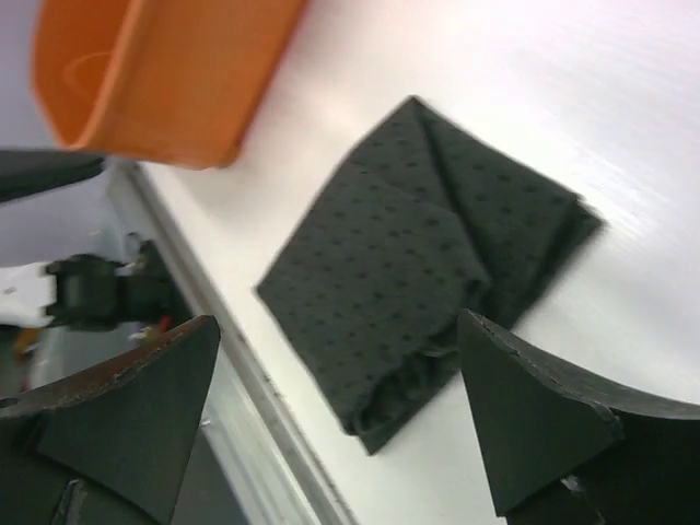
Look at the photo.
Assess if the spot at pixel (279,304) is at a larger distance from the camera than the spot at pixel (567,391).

Yep.

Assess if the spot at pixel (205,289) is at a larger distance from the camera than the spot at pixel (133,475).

Yep.

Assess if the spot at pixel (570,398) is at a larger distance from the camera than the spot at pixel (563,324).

Nope.

